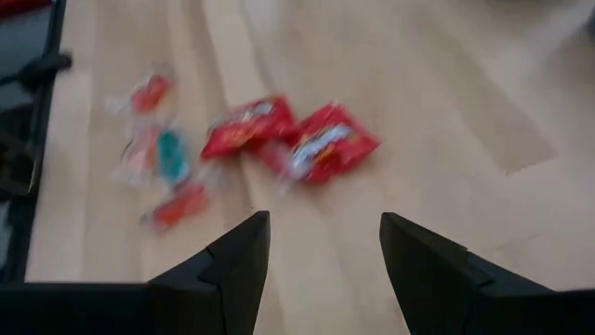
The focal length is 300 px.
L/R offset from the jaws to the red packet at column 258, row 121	4.5 centimeters left
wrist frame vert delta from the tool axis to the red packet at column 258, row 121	0.5 centimeters up
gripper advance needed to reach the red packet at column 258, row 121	15.6 centimeters
